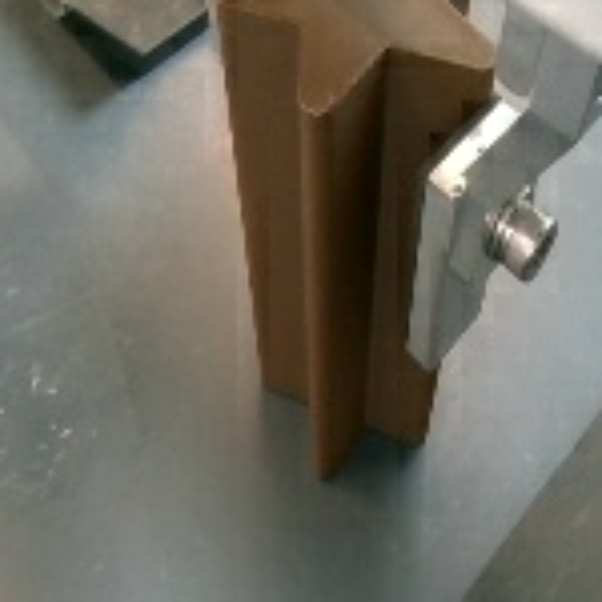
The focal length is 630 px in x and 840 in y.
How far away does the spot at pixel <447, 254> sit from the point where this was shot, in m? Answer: Approx. 0.115 m
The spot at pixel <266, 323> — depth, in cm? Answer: Approx. 17.2 cm
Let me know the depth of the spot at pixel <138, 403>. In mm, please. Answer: Approx. 199 mm
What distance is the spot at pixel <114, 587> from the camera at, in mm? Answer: Approx. 172 mm
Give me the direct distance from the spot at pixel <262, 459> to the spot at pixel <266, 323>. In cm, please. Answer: Approx. 3.5 cm
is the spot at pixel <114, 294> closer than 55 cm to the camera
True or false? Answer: True
